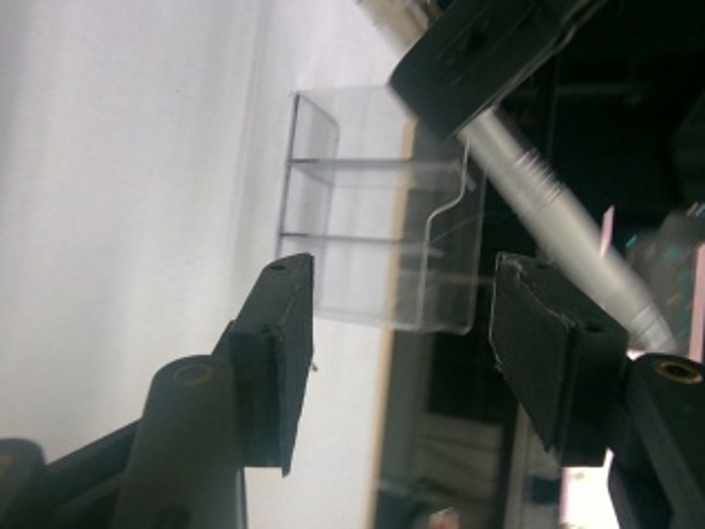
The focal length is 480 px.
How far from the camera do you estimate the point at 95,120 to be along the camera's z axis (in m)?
0.16

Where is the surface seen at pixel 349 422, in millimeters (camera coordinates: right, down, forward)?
(-3, 127, 385)

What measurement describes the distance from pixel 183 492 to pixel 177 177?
0.17m

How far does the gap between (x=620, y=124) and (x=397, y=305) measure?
217.8 cm

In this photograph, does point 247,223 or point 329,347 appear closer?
point 247,223

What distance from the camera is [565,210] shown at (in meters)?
0.14

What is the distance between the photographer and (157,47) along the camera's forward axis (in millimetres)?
180

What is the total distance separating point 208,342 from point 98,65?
0.12 metres

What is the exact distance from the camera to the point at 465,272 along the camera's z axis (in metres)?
0.28

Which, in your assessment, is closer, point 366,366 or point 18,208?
point 18,208

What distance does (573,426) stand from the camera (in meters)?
0.08

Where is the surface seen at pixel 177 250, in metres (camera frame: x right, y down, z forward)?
(-0.072, -0.006, 0.198)

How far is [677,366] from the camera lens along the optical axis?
6.8cm

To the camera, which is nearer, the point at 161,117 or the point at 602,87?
the point at 161,117

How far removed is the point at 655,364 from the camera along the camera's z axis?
0.223 feet

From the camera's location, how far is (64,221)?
15.3cm

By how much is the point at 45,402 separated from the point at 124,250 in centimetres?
5.6
